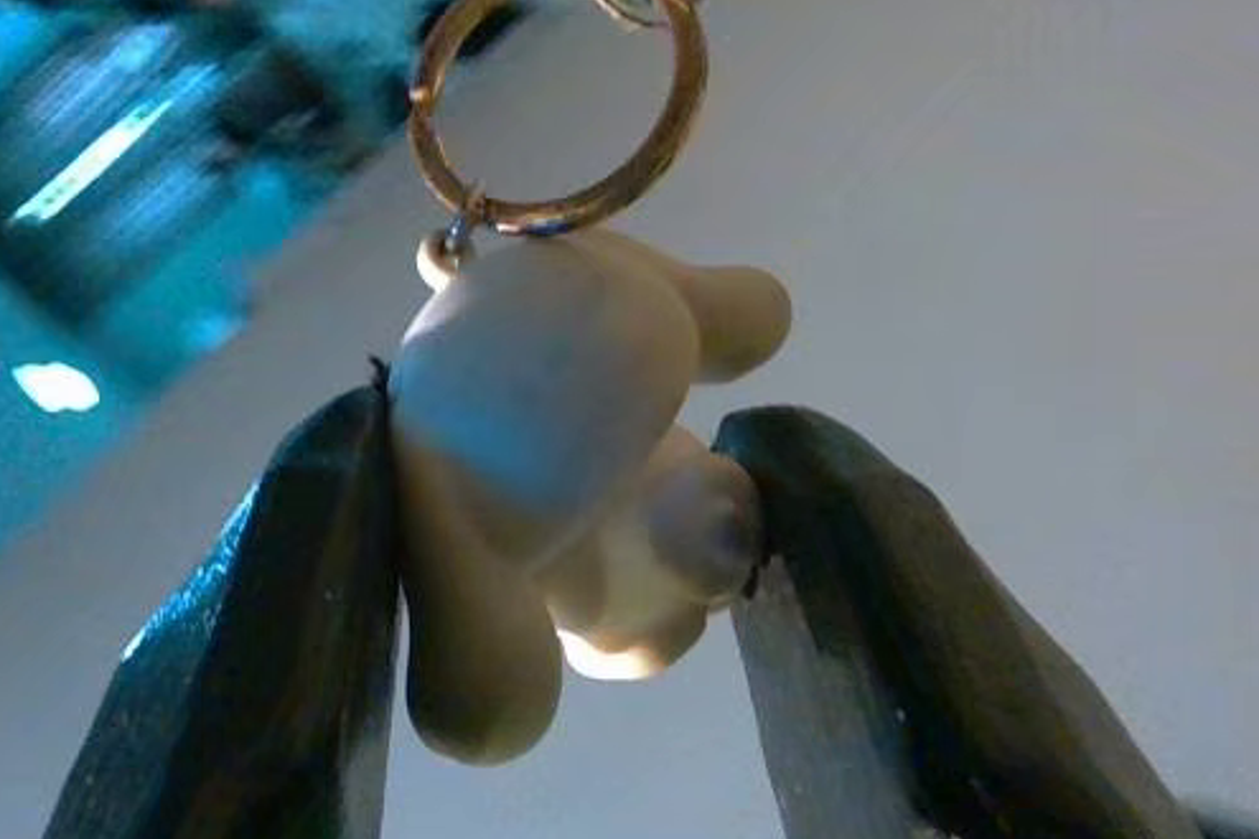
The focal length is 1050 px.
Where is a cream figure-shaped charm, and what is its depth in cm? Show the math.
Pixel: (568, 517)
Edge pixels: (532, 744), (606, 233)
Span in pixels = sqrt((606 - 532)**2 + (744 - 233)**2) = 516 px
Physical span ~ 4.5 cm
Depth = focal length * physical span / span in pixels = 1050 * 4.5 / 516 = 9.2 cm
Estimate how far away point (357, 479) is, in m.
0.08
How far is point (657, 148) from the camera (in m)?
0.10
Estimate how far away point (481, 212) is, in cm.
10.4
